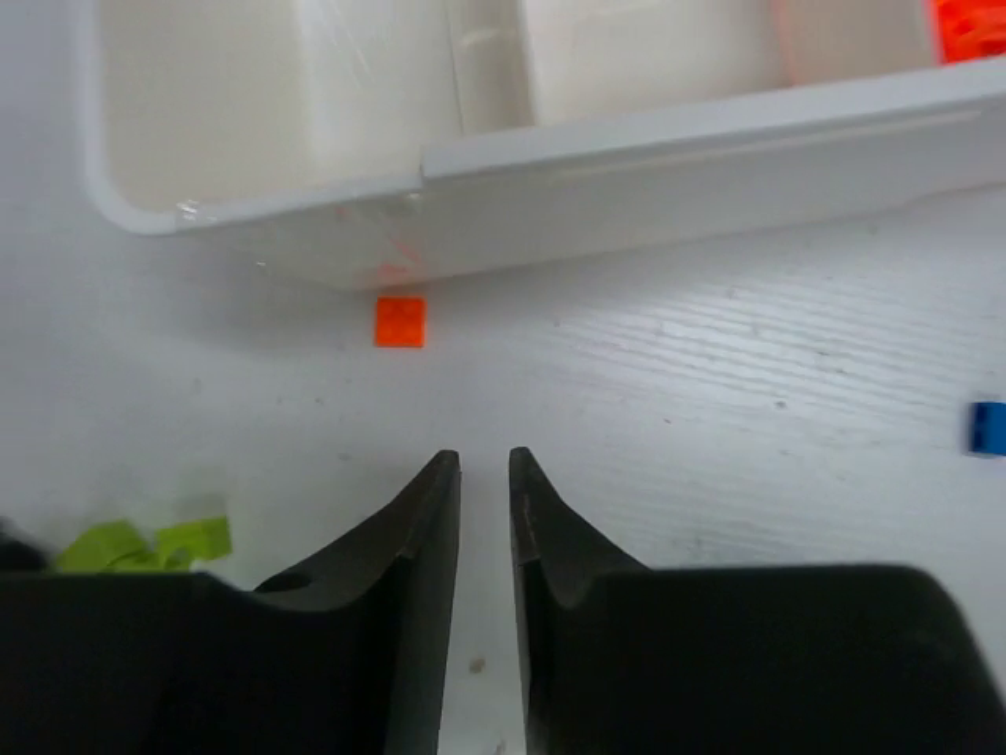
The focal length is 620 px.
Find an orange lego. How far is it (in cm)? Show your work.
Location: (400, 326)
Opposite edges: (376, 322), (425, 322)
Span in the image = 425 − 376 = 49 px
True span ≈ 1.6 cm
Distance from the camera = focal length × true span ÷ span in the image = 620 × 1.6 ÷ 49 = 20.2 cm
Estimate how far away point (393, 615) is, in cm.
6.4
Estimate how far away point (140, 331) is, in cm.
21.4
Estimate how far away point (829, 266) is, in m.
0.199
